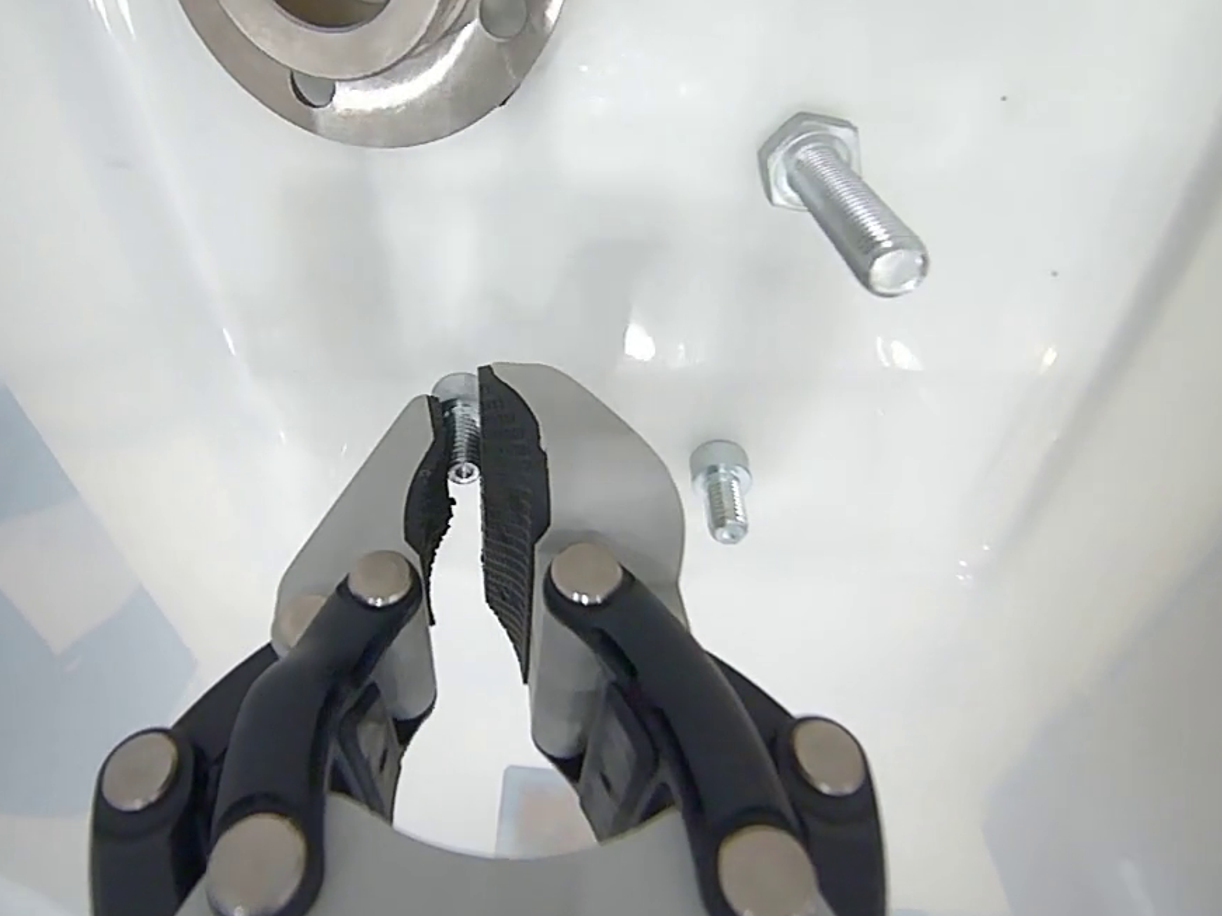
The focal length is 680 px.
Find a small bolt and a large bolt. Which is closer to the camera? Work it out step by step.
Small bolt: pixel (719, 466), depth ≈ 14.6 cm
Large bolt: pixel (813, 152), depth ≈ 9.9 cm
Depths: 9.9 < 14.6
Closer to the camera: large bolt
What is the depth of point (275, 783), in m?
0.06
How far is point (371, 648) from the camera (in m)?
0.08
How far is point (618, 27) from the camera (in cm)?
9.7
